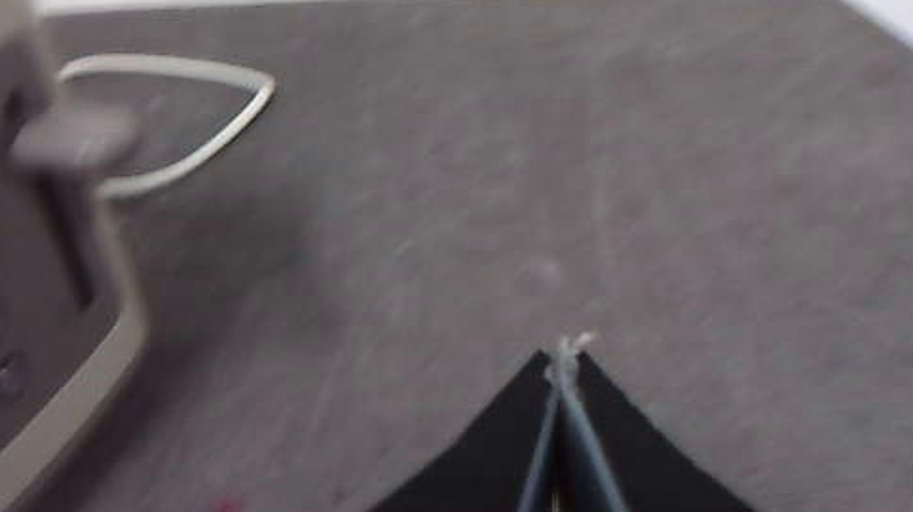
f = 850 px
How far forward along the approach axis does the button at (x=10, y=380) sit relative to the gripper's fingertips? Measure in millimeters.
About 105mm
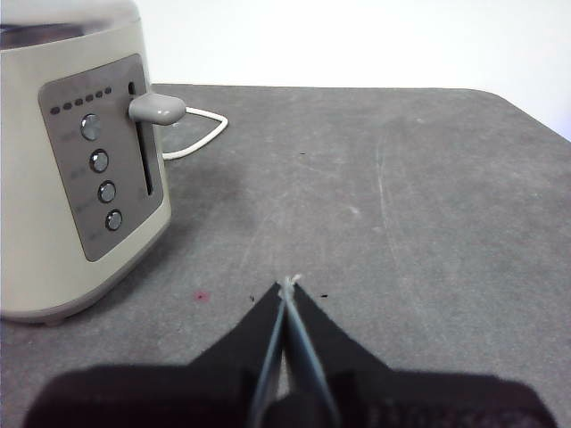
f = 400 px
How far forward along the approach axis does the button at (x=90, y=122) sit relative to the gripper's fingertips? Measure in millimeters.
About 113mm
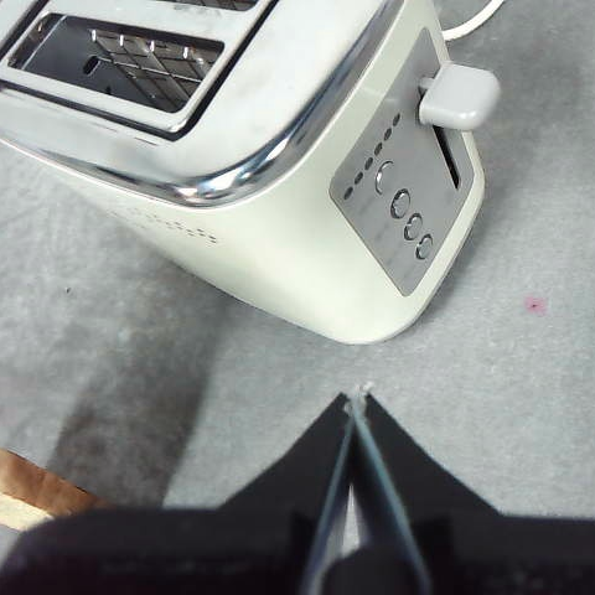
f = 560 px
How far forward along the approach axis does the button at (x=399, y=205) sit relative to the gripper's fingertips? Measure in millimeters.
About 141mm
